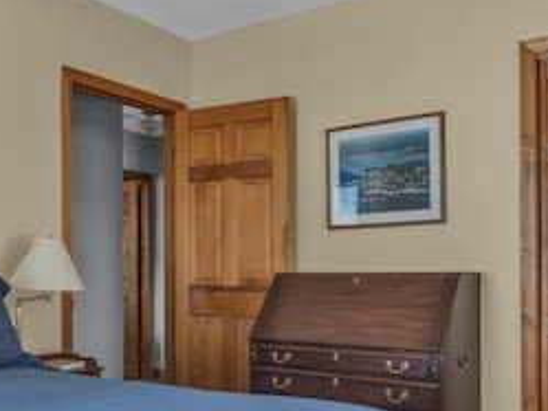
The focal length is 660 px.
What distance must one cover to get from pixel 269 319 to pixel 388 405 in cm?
74

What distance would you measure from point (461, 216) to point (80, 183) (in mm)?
2307

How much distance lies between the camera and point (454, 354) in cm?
277

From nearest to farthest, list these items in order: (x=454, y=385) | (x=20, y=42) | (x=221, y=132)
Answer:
1. (x=454, y=385)
2. (x=20, y=42)
3. (x=221, y=132)

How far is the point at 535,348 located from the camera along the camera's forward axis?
9.62ft

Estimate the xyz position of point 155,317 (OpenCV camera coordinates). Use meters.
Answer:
(-1.14, 1.09, 6.32)

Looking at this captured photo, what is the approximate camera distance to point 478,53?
3.24 metres

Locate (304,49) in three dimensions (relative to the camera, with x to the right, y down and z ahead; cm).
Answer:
(17, -84, 379)

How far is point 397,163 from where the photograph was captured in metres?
3.40

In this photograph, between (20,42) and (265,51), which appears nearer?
(20,42)

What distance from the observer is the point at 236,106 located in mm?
3825

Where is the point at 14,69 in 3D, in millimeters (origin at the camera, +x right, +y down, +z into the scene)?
(-1201, -615, 3187)

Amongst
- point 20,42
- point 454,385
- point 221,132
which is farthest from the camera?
point 221,132

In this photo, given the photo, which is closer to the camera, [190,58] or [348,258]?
[348,258]

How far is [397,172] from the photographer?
3.39 metres

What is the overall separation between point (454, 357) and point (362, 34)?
178 centimetres

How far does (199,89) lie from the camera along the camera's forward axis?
4208 millimetres

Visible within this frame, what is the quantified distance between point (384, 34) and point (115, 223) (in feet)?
6.97

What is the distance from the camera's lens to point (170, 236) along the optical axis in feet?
13.3

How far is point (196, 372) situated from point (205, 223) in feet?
2.88

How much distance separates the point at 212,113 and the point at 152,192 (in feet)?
8.99

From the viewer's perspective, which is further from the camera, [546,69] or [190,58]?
[190,58]

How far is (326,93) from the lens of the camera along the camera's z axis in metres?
3.68
